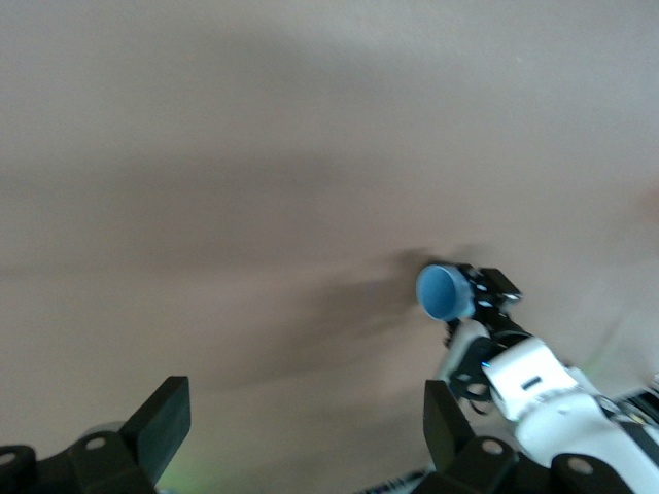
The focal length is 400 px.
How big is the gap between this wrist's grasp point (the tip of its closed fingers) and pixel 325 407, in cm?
53.1

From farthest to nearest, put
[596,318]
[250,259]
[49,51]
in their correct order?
[596,318] > [250,259] > [49,51]

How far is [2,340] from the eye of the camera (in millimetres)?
392

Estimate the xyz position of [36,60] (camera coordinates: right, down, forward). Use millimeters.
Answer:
(-226, -146, 302)

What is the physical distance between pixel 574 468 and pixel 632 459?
313 mm

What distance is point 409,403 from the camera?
2.496 feet

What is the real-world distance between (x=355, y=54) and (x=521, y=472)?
1.293ft

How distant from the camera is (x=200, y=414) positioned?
0.550 m

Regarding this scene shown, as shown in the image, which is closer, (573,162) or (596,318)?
(573,162)

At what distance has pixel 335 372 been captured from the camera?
2.048 feet

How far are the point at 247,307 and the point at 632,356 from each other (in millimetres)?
1211

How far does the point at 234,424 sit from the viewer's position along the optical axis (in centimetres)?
58.9

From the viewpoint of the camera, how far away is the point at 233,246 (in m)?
0.446

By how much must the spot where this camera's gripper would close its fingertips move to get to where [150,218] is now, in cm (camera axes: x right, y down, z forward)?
(-17.0, -9.5, 23.0)

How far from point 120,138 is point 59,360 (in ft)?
0.840

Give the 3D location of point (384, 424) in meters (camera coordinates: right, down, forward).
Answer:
(0.099, 0.332, 0.761)

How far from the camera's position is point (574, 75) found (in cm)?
53.7

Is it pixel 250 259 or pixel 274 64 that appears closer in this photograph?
pixel 274 64

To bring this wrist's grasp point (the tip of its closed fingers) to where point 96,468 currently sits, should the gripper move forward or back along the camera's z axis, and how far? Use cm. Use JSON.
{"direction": "back", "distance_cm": 7.0}

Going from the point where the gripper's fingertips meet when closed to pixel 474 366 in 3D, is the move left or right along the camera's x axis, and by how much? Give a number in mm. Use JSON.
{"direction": "right", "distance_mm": 157}

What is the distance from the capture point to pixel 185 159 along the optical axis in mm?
381

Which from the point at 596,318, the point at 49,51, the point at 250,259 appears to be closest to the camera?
the point at 49,51

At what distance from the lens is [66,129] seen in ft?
1.084

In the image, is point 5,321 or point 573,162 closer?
point 5,321

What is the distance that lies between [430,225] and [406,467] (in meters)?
0.618

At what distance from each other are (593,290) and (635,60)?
0.483m

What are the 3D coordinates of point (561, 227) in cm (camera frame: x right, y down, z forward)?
(40.4, -4.1, 70.0)
